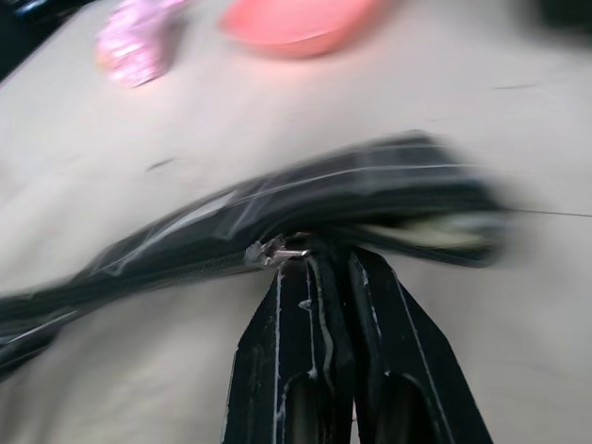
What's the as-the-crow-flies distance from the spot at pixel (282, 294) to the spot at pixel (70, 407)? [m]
0.187
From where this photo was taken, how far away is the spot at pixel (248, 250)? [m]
0.102
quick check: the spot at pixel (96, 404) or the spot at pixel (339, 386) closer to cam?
spot at pixel (339, 386)
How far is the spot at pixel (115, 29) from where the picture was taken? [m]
0.378
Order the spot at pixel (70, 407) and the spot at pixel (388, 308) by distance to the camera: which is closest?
spot at pixel (388, 308)
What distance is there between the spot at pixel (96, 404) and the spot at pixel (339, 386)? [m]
0.181
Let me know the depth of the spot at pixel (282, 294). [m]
0.071
